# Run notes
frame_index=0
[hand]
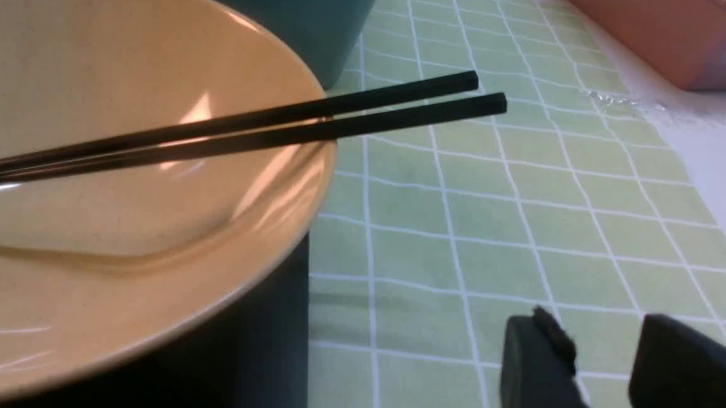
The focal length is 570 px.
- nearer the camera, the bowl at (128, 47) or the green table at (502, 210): The bowl.
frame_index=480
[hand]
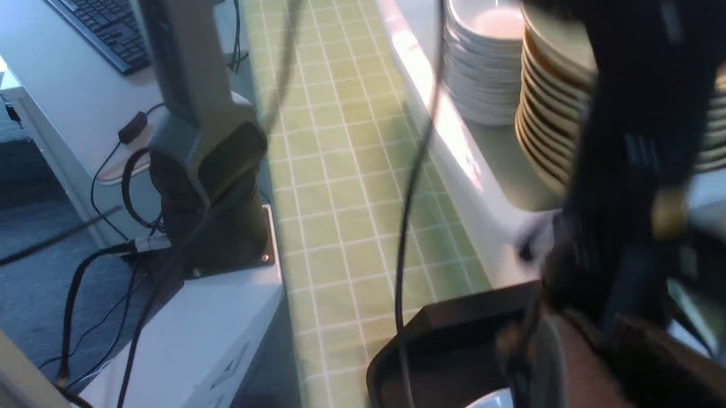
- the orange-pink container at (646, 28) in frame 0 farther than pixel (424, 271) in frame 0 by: 20 cm.
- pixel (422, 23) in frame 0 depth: 52 cm.
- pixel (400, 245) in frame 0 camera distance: 31 cm.
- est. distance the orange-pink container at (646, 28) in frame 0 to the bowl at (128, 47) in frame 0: 44 cm.
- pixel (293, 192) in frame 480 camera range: 67 cm.
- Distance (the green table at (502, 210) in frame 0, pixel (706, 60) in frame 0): 25 cm.
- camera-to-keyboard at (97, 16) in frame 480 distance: 122 cm.
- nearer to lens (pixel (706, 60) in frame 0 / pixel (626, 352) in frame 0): Pixel (626, 352) in frame 0.
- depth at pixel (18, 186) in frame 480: 182 cm.
